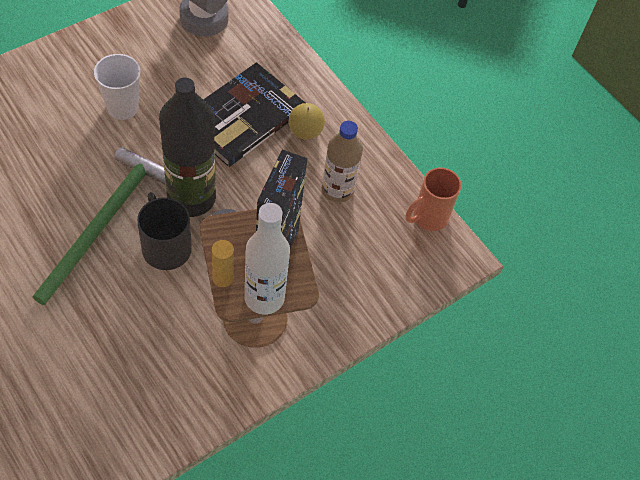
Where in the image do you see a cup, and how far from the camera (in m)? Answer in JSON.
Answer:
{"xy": [117, 77], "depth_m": 1.766}

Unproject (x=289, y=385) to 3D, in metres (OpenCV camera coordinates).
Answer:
(-0.050, 0.238, 1.533)

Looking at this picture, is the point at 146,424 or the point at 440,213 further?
the point at 440,213

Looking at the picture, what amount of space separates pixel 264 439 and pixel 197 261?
760 millimetres

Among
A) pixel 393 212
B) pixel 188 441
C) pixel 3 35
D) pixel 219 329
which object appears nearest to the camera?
pixel 188 441

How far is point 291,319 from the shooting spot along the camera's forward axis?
5.233 feet

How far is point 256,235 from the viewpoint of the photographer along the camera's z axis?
1.235m

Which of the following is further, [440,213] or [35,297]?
[440,213]

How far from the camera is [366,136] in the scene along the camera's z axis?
180.9 centimetres

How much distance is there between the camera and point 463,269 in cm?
167.4

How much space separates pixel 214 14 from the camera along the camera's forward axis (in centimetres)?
189.0

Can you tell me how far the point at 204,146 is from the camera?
152.0 cm

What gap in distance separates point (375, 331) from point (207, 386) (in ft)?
0.981

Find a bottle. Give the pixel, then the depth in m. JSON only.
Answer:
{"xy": [189, 148], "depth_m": 1.506}

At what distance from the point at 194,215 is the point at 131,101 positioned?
0.253 meters

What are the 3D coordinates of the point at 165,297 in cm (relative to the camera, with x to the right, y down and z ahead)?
(-26.3, 9.8, 159.6)

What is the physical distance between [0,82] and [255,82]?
0.489 m

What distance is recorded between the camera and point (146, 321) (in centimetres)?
157.0

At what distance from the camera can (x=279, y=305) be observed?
1.368 m
